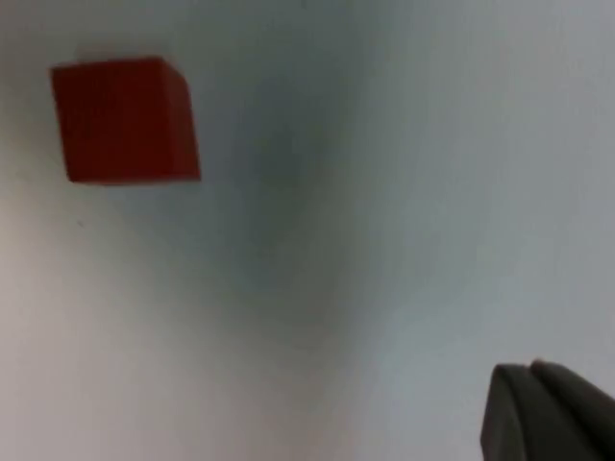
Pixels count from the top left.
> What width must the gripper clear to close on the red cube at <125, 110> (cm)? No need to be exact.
6 centimeters
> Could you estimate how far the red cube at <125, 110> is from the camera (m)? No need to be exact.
0.25 meters
